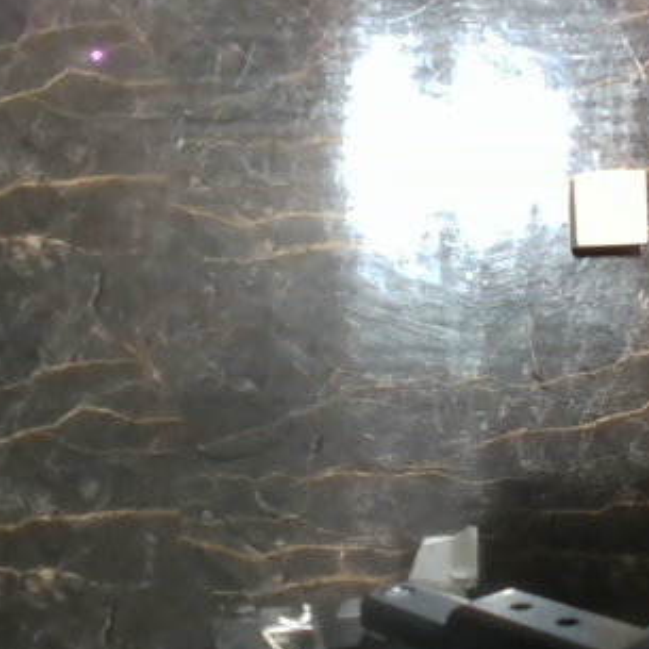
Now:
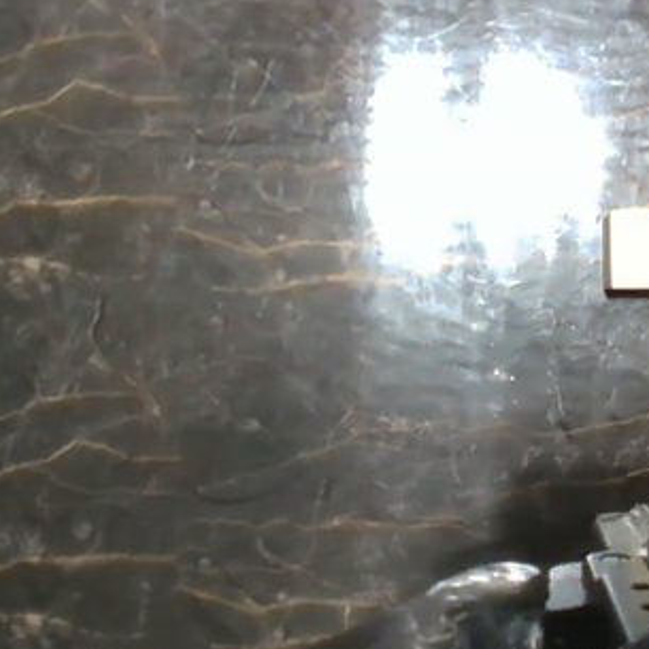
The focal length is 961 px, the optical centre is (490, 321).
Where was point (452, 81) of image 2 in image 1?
[423, 60]
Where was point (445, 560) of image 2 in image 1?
[433, 504]
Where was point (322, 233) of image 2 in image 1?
[306, 204]
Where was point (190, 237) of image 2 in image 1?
[182, 212]
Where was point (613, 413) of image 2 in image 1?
[583, 364]
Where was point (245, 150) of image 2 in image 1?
[231, 128]
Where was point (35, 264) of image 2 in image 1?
[36, 242]
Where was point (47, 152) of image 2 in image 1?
[44, 136]
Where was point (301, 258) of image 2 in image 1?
[287, 229]
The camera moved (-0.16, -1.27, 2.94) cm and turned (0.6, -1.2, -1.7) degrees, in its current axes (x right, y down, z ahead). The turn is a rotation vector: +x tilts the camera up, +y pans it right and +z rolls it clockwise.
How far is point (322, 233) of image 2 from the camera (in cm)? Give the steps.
In image 1: (306, 204)
Lens distortion: small
Corrected for the turn = (306, 204) rotated by (-0.6, 1.2, 1.7) degrees = (330, 210)
Shift in y = 210 - 233 = -23 px
Pixels from centre = 210 - 321 = -111 px
Depth = (focal length * move down - pixels from centre * move ahead) / shift = (961 * (-1.27) - (-111) * 2.94) / (-23) = (-1220.47 - (-326.34)) / (-23) = -894.13 / (-23) = 38.9 cm
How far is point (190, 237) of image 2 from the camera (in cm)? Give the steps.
In image 1: (182, 212)
Lens distortion: small
Corrected for the turn = (182, 212) rotated by (-0.6, 1.2, 1.7) degrees = (208, 214)
Shift in y = 214 - 237 = -23 px
Pixels from centre = 214 - 321 = -107 px
Depth = (focal length * move down - pixels from centre * move ahead) / shift = (961 * (-1.27) - (-107) * 2.94) / (-23) = (-1220.47 - (-314.58)) / (-23) = -905.89 / (-23) = 39.4 cm
